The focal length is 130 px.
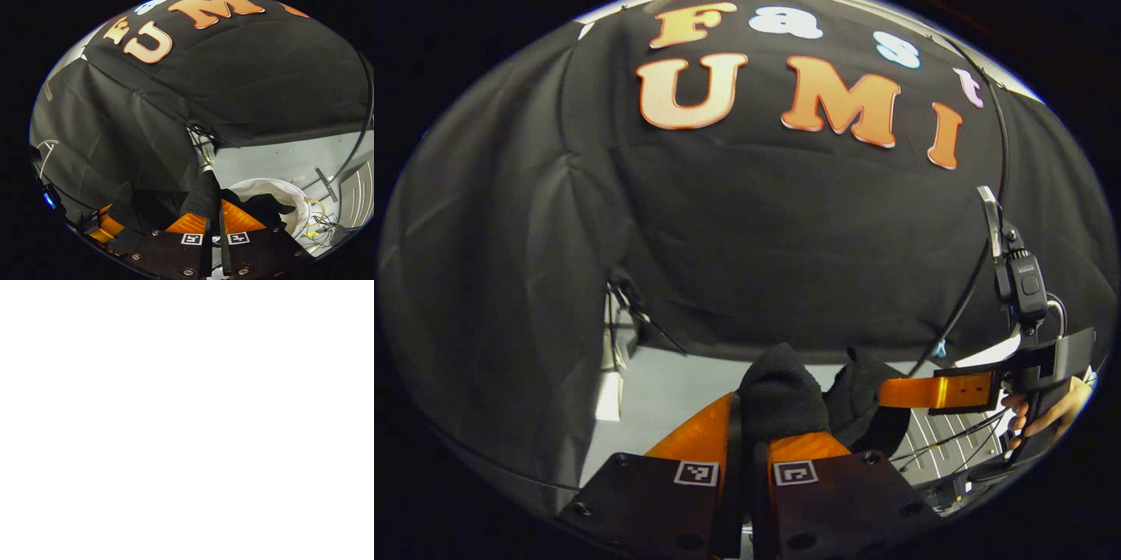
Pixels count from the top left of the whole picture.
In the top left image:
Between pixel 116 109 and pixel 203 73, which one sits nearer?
pixel 203 73

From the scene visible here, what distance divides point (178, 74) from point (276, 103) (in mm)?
630

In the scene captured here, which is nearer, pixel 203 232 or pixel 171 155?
pixel 203 232

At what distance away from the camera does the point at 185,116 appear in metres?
0.985

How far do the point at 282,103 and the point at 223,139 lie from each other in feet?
2.205

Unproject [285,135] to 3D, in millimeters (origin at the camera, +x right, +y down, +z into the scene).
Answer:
(777, -44, 771)

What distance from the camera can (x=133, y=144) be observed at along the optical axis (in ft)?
2.983

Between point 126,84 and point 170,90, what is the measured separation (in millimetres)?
376

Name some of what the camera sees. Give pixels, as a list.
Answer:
- black garment [203, 192]
- thin black cable [361, 135]
- round white fabric laundry hamper [269, 187]

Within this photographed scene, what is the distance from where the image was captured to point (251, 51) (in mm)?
389

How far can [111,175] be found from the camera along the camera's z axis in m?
0.739

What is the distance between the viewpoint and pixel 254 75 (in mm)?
495

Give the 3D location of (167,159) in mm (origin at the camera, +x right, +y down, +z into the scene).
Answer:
(-173, 185, 1052)

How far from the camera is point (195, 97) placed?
2.586 feet

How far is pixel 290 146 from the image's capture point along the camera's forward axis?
785 mm

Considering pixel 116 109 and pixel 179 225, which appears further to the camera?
pixel 116 109

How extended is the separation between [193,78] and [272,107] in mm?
529

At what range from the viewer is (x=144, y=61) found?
623 millimetres
